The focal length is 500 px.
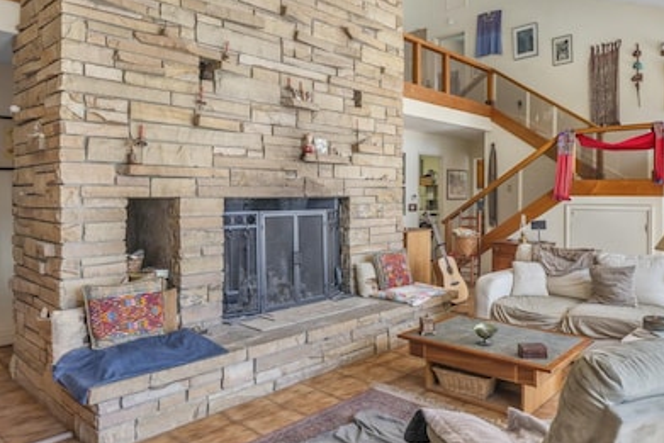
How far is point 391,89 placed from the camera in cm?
533

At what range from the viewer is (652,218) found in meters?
5.44

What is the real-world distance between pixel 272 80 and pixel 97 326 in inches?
88.0

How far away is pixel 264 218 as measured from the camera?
4.36 meters

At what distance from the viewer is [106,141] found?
3489 mm

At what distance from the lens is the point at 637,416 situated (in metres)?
1.06

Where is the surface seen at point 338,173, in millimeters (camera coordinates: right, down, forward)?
(88, -460, 4845)

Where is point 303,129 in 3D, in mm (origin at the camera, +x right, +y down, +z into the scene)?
(-232, -819, 4523)

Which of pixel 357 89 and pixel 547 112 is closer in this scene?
pixel 357 89

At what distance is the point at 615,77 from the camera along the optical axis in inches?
285

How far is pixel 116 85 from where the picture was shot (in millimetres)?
3512

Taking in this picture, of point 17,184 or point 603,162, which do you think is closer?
point 17,184

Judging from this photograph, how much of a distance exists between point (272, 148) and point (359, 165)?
1.03m

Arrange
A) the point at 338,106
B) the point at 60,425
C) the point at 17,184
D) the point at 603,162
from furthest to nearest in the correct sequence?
the point at 603,162 > the point at 338,106 > the point at 17,184 > the point at 60,425

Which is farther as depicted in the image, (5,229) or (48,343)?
(5,229)

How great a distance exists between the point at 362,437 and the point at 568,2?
305 inches

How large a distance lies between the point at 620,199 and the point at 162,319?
5164 millimetres

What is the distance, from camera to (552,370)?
287 centimetres

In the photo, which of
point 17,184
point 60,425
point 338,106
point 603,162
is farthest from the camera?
point 603,162

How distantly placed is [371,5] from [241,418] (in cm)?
396

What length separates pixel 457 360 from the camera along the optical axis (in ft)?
10.7

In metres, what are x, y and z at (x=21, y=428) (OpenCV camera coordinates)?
(-1.76, 1.19, 3.30)

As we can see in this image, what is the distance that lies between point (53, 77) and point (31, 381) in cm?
201
